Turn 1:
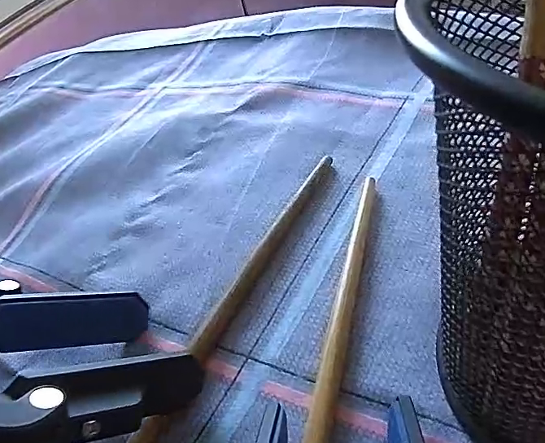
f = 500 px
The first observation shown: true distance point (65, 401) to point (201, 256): 9.2 cm
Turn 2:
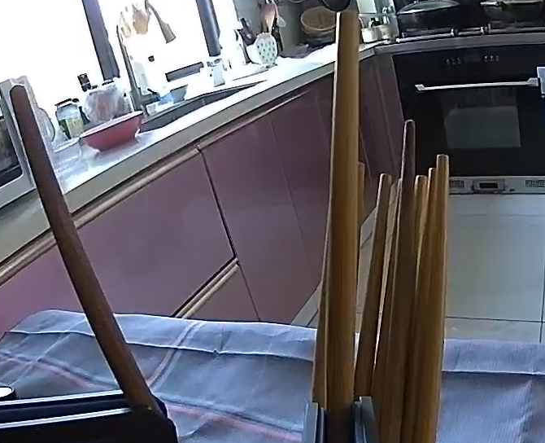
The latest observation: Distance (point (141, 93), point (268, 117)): 48.8 cm
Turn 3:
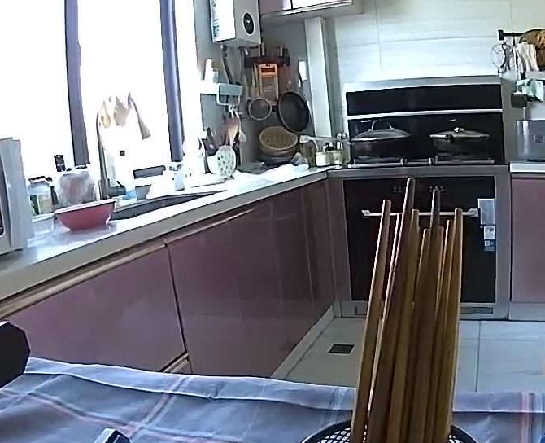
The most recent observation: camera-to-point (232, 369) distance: 155.1 cm
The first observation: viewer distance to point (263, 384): 13.7 cm
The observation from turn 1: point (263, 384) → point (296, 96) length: 15.9 cm
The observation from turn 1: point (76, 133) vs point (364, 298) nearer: point (364, 298)
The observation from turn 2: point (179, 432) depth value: 33.7 cm
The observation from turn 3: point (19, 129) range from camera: 156.5 cm
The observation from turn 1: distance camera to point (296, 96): 25.1 cm
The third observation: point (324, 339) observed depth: 232.1 cm
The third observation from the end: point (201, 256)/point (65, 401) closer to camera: point (65, 401)
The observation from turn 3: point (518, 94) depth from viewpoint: 247.3 cm
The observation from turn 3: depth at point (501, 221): 217.6 cm
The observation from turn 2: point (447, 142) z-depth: 225.9 cm
